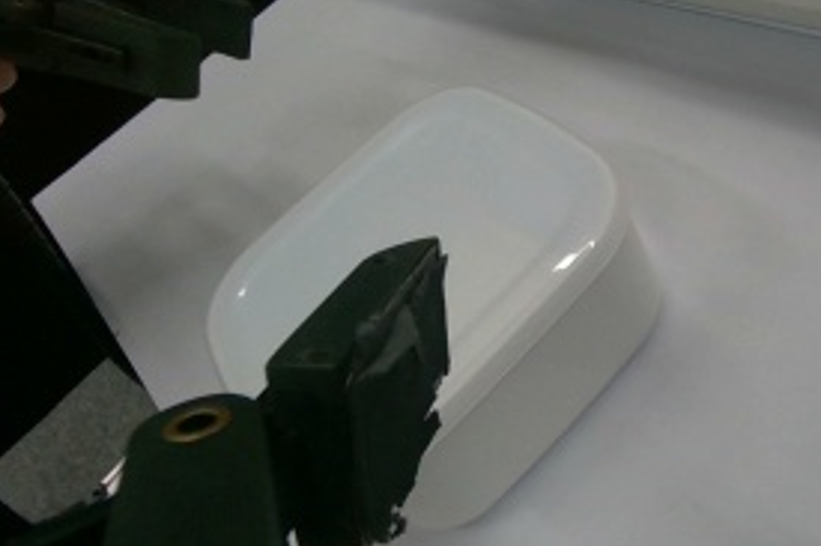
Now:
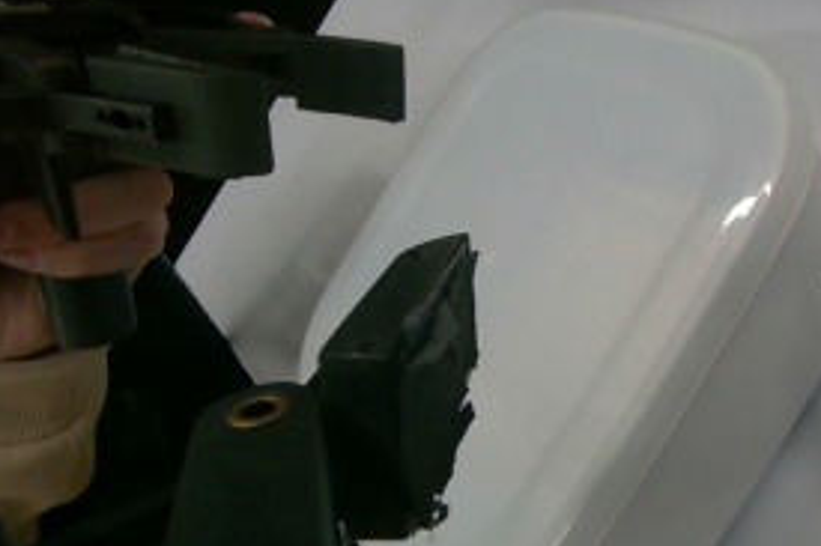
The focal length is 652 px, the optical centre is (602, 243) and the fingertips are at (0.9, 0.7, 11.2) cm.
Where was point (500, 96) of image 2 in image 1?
[425, 142]
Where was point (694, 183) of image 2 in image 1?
[546, 232]
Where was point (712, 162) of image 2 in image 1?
[561, 221]
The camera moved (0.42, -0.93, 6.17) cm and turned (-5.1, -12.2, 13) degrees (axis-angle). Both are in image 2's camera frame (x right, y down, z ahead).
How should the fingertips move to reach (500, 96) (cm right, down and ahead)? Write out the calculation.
Same point in image 1: (425, 142)
Lens distortion: small
Without the rotation = (425, 142) rotated by (5.1, 12.2, -13) degrees = (541, 113)
Parallax in x = 541 - 500 = 41 px
Pixels from centre = 541 - 602 = -61 px
Depth = (focal length · move right - pixels from centre · move ahead) / parallax = (652 · 0.42 - (-61) · 6.17) / 41 = (273.84 - (-376.37)) / 41 = 650.21 / 41 = 15.9 cm
Right of the camera = (x - centre x) · depth / focal length = (500 - 602) · 15.9 / 652 = -2.5 cm
Down from the camera = (y - centre y) · depth / focal length = (96 - 243) · 15.9 / 652 = -3.6 cm
From the fingertips = (right, down, depth) - fingertips = (-2.5, -3.6, 15.9) - (0.9, 0.7, 11.2) = (-3.4, -4.3, 4.7) cm
Would closing now pinch that exact spot? no
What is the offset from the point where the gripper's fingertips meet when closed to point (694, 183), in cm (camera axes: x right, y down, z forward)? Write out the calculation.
Same point in image 1: (546, 232)
Lens distortion: small
Without the rotation = (546, 232) rotated by (5.1, 12.2, -13) degrees = (677, 171)
Parallax in x = 677 - 694 = -17 px
Pixels from centre = 677 - 602 = 75 px
Depth = (focal length · move right - pixels from centre · move ahead) / parallax = (652 · 0.42 - 75 · 6.17) / (-17) = (273.84 - 462.75) / (-17) = -188.91 / (-17) = 11.1 cm
Right of the camera = (x - centre x) · depth / focal length = (694 - 602) · 11.1 / 652 = 1.6 cm
Down from the camera = (y - centre y) · depth / focal length = (183 - 243) · 11.1 / 652 = -1.0 cm
From the fingertips = (right, down, depth) - fingertips = (1.6, -1.0, 11.1) - (0.9, 0.7, 11.2) = (0.7, -1.7, -0.1) cm
Would closing now pinch that exact spot? maybe
